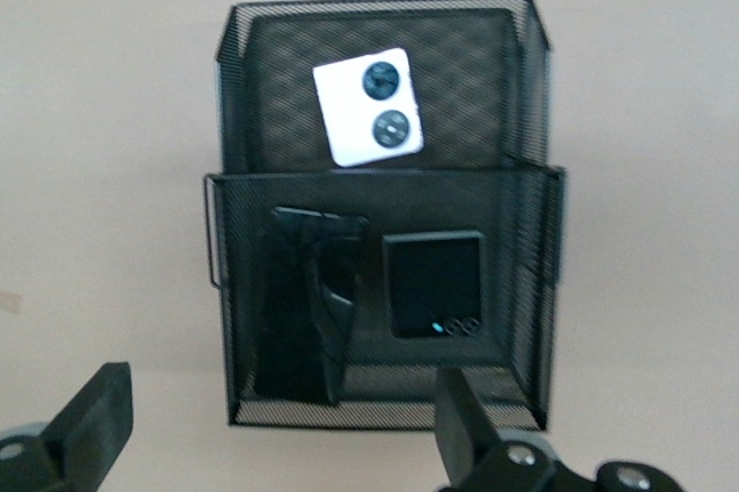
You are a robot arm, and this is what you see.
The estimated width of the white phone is 8 centimeters.
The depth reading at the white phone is 42 centimeters.
